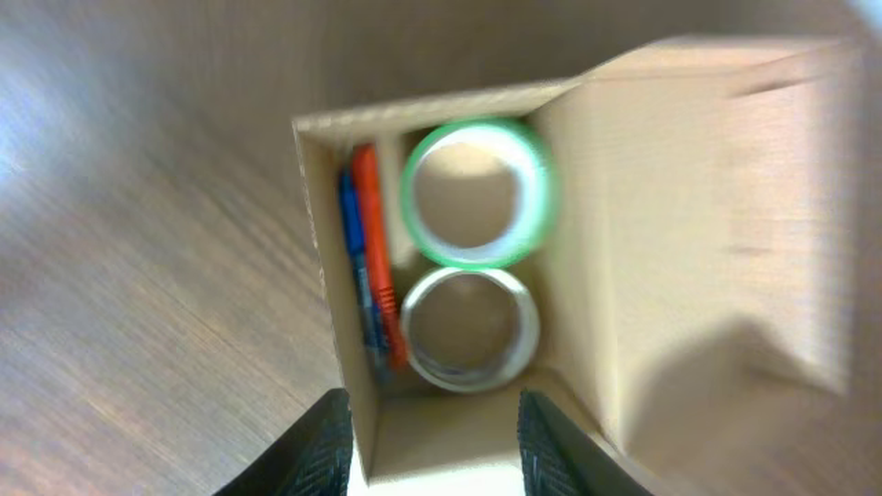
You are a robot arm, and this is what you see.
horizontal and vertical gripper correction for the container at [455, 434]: Right: 0.010m / down: 0.146m.
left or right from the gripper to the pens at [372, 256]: Left.
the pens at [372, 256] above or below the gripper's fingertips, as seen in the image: Above.
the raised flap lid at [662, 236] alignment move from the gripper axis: Right: 0.124m / down: 0.026m.
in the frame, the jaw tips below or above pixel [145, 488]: Above.
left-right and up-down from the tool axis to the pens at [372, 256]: Left: 0.045m / down: 0.062m.
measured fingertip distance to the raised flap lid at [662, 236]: 0.201m.
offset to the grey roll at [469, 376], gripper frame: Right: 0.023m / down: 0.155m / forward: 0.190m.
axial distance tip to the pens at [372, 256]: 0.203m.
